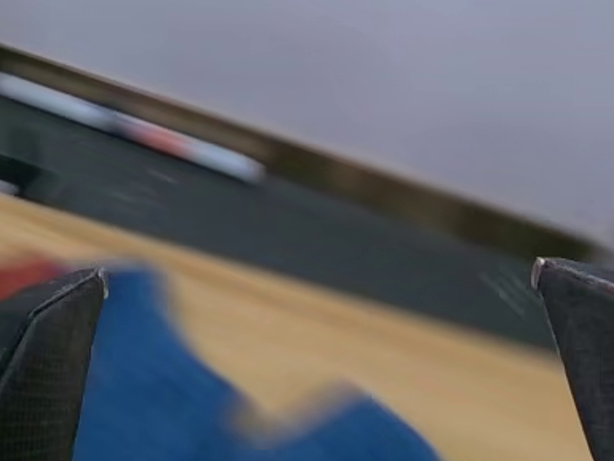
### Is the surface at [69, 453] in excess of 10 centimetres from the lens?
No

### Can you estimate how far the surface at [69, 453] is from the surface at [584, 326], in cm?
8 centimetres

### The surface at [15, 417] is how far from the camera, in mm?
67 millimetres

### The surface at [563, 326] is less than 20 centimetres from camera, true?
Yes

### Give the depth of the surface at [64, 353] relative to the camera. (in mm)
83 millimetres

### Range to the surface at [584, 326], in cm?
9 centimetres

